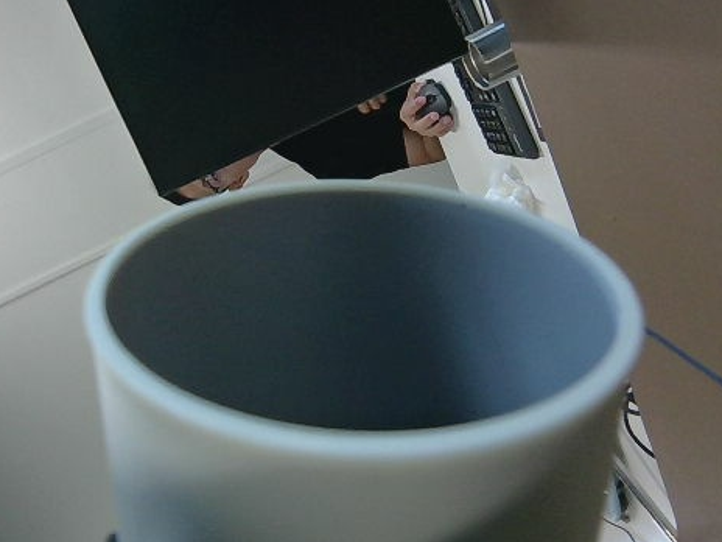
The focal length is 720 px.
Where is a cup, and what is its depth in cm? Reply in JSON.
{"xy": [344, 363], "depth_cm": 15.1}
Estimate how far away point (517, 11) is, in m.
0.616
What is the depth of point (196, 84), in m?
0.653
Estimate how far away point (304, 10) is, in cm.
66.9
